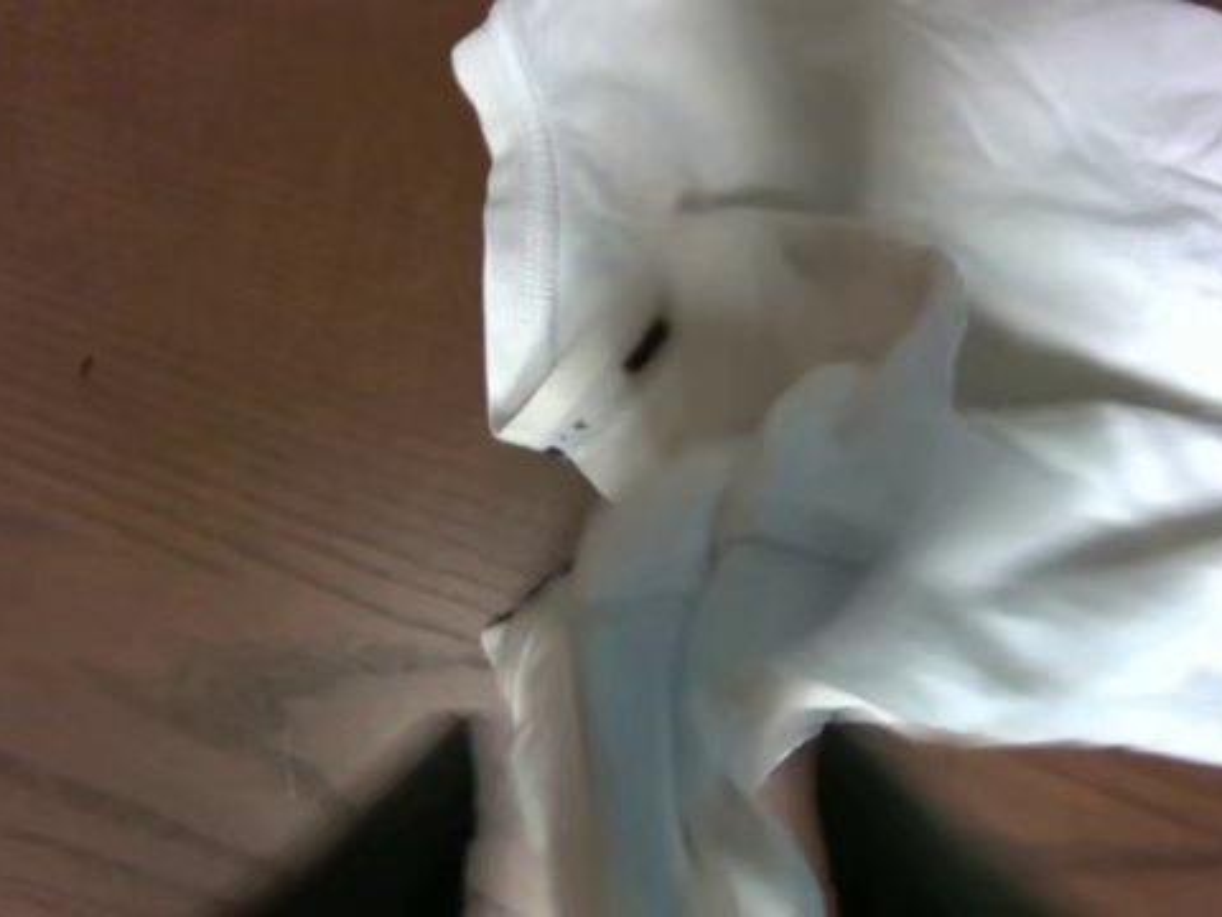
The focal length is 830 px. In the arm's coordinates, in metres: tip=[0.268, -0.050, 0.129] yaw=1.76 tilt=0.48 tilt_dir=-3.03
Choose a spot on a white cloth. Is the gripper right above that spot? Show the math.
White cloth: at (1067, 523)
Where the gripper would land: (625, 590)
Error right in the picture ≈ 0.126 m
Error up in the picture ≈ 0.019 m
Picture right, in the arm's axes = (cos(yaw), sin(yaw)) = (cos(1.76), sin(1.76)) = (-0.188, 0.982)
Picture up, in the arm's axes = (-sin(yaw), cos(yaw)) = (-0.982, -0.188)
Move = error right × picture right + error up × picture up = 0.126 × (-0.188, 0.982) + 0.019 × (-0.982, -0.188) = (-0.042, 0.120) m
New position = tip + move = (0.268, -0.050) + (-0.042, 0.120) = (0.226, 0.070) m
Length of the move = √((-0.042)² + 0.120²) = 0.127 m
Lined up (within 0.02 m)? 0.127 ≥ 0.02, so no
